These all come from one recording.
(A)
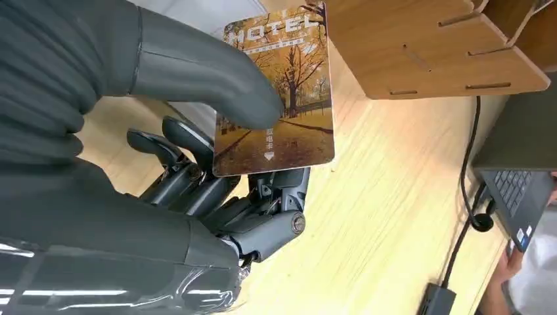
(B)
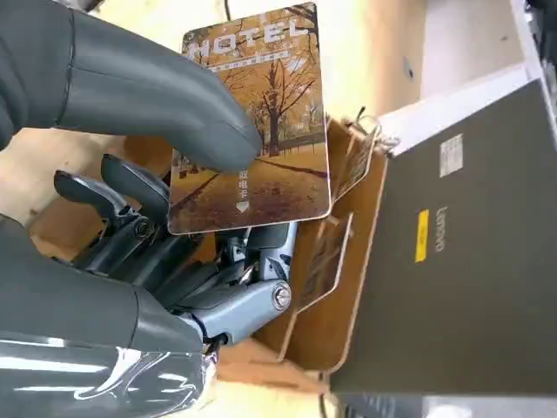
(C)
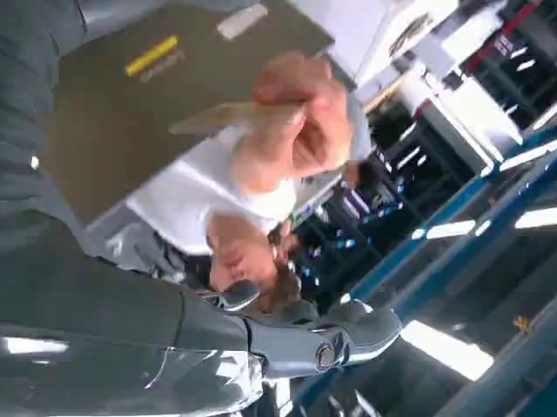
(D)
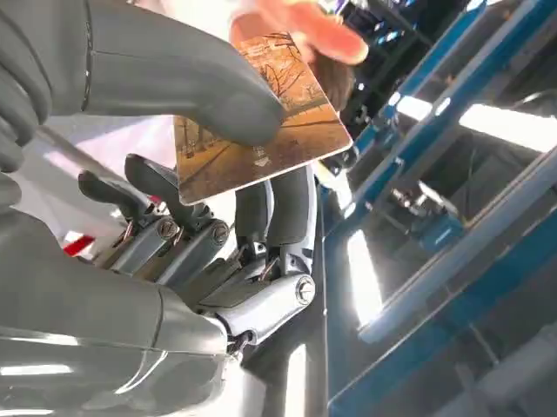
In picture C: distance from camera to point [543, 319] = 229.4 cm
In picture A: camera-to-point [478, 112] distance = 37.9 cm
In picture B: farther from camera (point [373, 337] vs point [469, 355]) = point [373, 337]
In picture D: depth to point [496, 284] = 230.0 cm
